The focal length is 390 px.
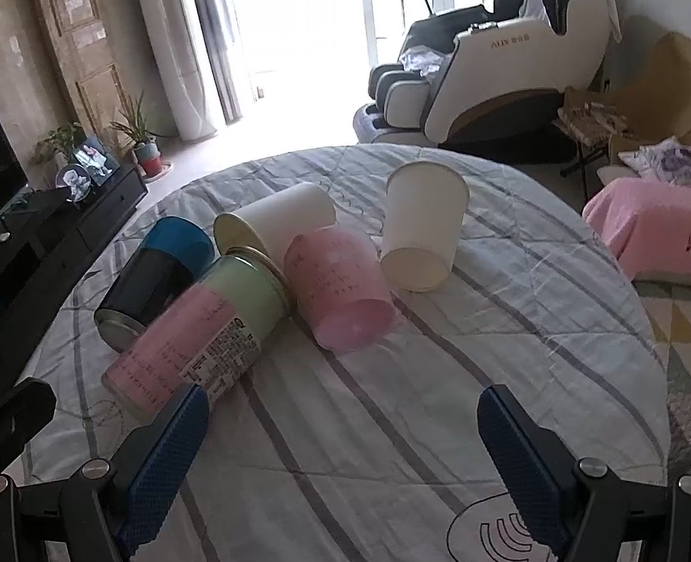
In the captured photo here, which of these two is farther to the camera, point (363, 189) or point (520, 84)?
point (520, 84)

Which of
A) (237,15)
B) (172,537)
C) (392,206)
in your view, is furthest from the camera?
(237,15)

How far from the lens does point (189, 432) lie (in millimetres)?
95

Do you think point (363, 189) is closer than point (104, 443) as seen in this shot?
No

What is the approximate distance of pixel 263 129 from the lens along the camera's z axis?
7.809ft

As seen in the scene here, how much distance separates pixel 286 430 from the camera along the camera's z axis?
22.4cm

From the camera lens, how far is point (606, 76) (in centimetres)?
181.3

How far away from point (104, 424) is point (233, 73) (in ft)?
9.00

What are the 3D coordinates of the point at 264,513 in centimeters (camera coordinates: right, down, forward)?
(-4.5, 12.9, 18.6)

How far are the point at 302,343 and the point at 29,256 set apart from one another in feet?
5.31

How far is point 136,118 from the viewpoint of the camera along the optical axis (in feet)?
6.44

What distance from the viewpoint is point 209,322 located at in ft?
0.72

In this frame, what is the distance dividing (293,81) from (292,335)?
10.198 feet

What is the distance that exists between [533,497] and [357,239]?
0.21 metres

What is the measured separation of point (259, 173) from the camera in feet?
1.50

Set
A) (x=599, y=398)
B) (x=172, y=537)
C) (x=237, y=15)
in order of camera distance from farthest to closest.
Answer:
(x=237, y=15)
(x=599, y=398)
(x=172, y=537)

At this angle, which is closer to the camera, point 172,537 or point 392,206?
point 172,537

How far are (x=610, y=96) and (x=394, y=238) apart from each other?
6.359 feet

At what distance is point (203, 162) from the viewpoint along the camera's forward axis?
213.6 centimetres

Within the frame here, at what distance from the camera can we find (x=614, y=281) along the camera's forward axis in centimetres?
27.7

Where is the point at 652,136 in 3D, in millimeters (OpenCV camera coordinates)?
(1300, -618, 1179)

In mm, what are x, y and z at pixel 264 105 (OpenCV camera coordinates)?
(-624, -1358, 2749)

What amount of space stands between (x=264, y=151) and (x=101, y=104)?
40.95 inches
